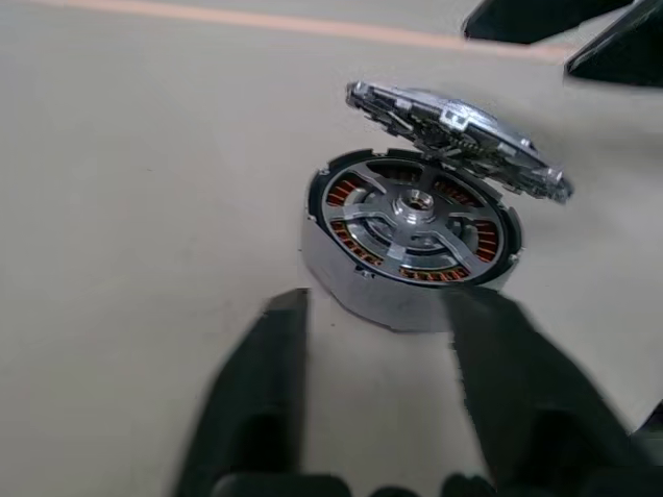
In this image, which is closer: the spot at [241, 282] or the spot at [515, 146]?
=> The spot at [515, 146]
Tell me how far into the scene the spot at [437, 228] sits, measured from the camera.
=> Roughly 15.5 centimeters
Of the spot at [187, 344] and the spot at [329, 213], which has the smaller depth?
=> The spot at [187, 344]
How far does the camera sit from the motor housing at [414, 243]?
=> Roughly 14.9 centimeters
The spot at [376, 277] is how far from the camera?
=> Roughly 13.6 centimeters
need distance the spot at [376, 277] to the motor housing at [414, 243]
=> Roughly 2.4 centimeters
